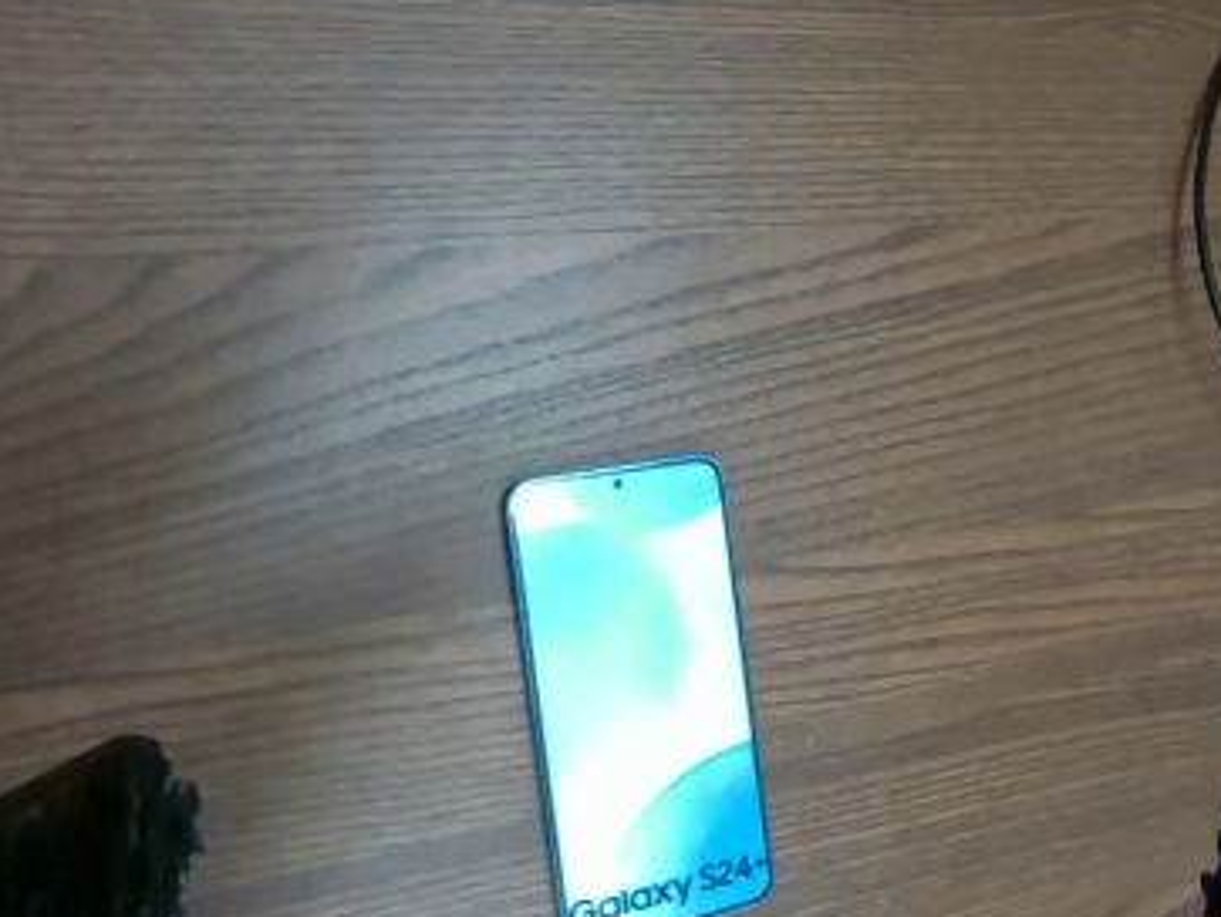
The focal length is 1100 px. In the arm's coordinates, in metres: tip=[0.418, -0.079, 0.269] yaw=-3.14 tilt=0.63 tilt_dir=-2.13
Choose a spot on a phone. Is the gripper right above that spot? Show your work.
Phone: at (622, 530)
Going straight down, the gripper lands at: (406, 566)
Error right in the picture ≈ 0.069 m
Error up in the picture ≈ 0.011 m
Picture right, in the arm's axes = (cos(yaw), sin(yaw)) = (cos(-3.14), sin(-3.14)) = (-1.000, -0.002)
Picture up, in the arm's axes = (-sin(yaw), cos(yaw)) = (0.002, -1.000)
Move = error right × picture right + error up × picture up = 0.069 × (-1.000, -0.002) + 0.011 × (0.002, -1.000) = (-0.069, -0.011) m
Goal = tip + move = (0.418, -0.079) + (-0.069, -0.011) = (0.349, -0.090) m
Length of the move = √((-0.069)² + (-0.011)²) = 0.070 m
Lined up (within 0.02 m)? 0.070 ≥ 0.02, so no
